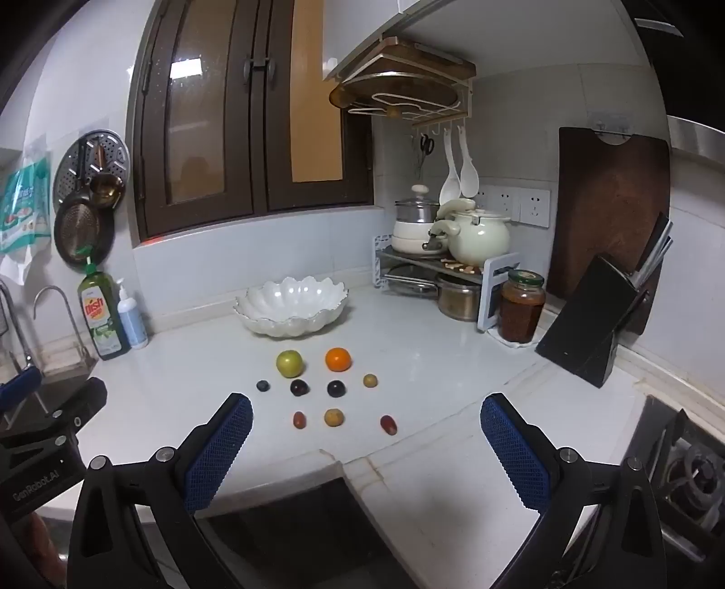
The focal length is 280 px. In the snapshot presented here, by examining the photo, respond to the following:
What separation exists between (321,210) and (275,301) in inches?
12.12

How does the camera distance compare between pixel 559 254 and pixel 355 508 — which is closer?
pixel 355 508

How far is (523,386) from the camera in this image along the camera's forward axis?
41.7 cm

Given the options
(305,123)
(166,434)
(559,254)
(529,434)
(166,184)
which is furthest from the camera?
(305,123)

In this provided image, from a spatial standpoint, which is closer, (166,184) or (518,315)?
(518,315)

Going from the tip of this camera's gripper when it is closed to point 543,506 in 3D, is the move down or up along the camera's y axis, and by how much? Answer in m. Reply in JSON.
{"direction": "down", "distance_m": 0.021}

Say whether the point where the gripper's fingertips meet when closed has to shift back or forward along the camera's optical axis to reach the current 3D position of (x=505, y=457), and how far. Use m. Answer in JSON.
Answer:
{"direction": "back", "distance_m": 0.045}

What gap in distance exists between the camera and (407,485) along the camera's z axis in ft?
0.903

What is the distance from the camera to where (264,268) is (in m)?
0.753

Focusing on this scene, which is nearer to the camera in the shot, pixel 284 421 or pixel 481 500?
pixel 481 500

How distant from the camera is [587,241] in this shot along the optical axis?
0.436 meters

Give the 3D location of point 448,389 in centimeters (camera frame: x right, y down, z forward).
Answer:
(13.4, 12.8, 43.3)

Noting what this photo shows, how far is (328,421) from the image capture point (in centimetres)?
36.6

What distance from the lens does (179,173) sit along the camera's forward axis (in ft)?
1.961

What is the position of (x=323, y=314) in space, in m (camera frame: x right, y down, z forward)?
(-0.089, 0.006, 0.575)

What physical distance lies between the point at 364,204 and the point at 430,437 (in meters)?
0.773

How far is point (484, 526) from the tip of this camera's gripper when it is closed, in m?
0.242

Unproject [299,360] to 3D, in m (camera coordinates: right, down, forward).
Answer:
(-0.117, 0.085, 0.469)

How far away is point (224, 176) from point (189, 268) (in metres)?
0.284

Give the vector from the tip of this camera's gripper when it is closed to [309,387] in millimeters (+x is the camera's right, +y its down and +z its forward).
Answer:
(-97, 90, 321)

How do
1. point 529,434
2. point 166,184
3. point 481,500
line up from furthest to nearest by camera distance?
point 166,184
point 481,500
point 529,434

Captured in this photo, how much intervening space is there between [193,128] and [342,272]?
0.664 metres

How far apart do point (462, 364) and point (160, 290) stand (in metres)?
0.777

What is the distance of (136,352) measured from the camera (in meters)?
0.533

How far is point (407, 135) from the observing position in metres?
0.773

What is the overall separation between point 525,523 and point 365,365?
0.375 m

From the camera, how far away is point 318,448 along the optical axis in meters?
0.332
